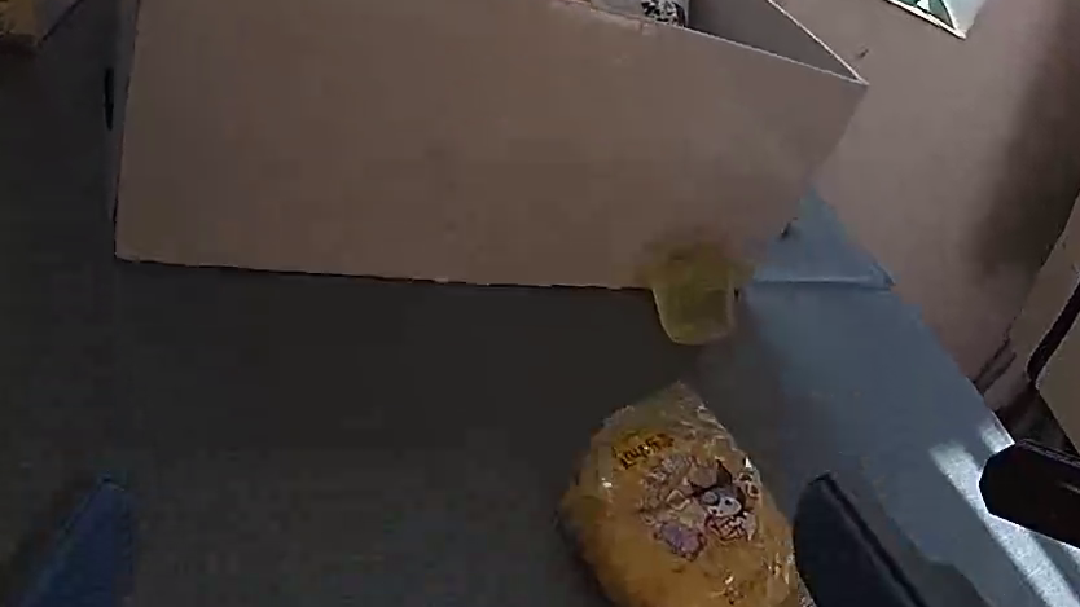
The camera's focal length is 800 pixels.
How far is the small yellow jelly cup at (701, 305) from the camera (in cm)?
34.2
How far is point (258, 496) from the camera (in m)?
0.206
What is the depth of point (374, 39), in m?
0.226
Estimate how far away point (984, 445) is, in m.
0.342
